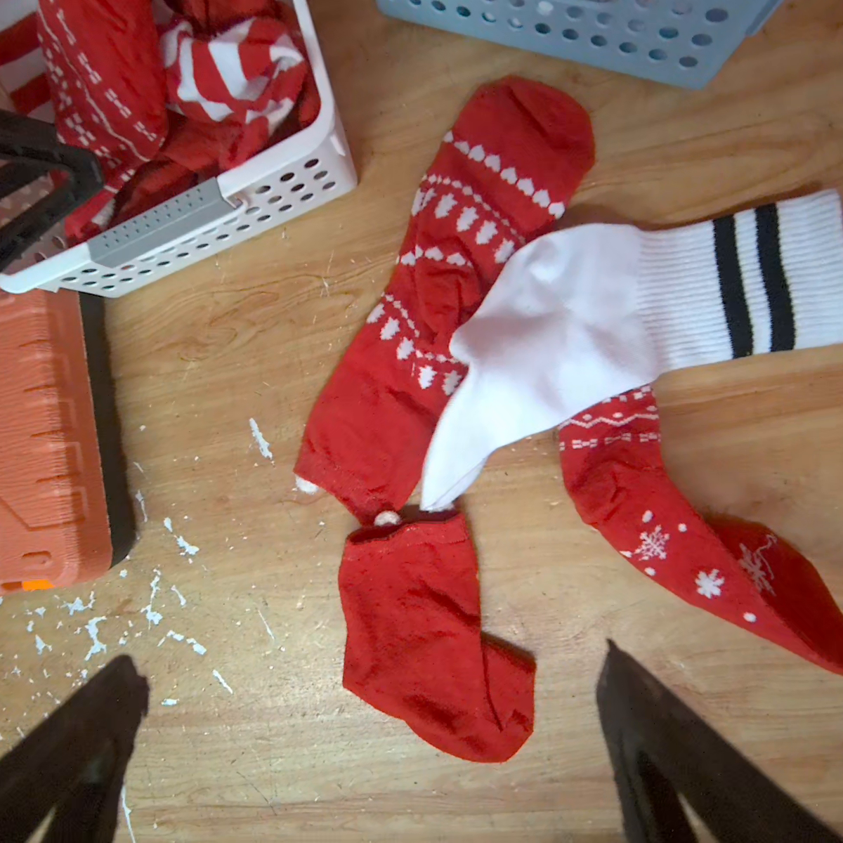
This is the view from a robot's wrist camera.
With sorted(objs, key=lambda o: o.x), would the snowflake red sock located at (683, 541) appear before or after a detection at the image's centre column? after
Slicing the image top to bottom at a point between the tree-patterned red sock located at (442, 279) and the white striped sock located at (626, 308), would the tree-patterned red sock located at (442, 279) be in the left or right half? left
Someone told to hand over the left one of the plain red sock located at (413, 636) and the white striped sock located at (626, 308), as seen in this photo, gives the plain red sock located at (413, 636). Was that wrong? no
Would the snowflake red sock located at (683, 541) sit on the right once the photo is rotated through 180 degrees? no
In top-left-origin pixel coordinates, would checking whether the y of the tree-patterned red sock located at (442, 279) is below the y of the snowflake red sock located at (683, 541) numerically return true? yes
